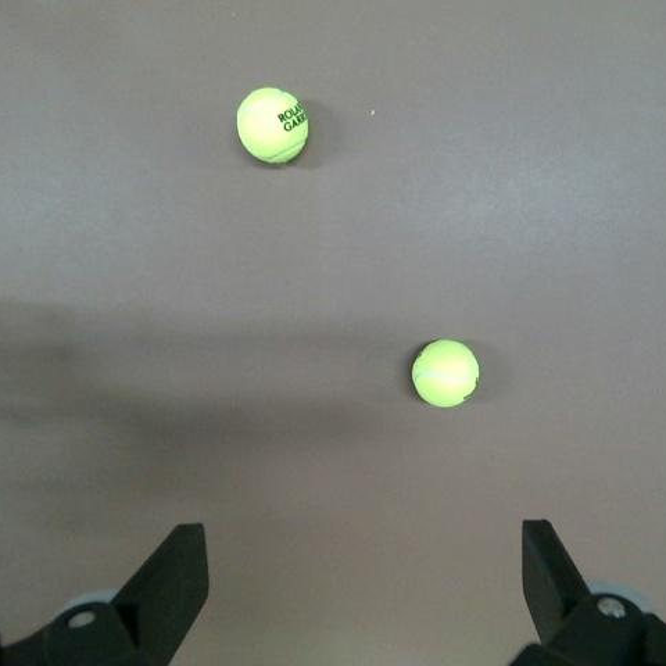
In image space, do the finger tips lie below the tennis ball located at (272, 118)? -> Yes
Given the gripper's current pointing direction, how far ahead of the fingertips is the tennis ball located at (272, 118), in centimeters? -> About 36.0 cm
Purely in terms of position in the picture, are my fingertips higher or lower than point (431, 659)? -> Higher
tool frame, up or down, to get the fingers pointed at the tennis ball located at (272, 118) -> Up
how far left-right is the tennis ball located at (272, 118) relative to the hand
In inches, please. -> Left 4.1 in
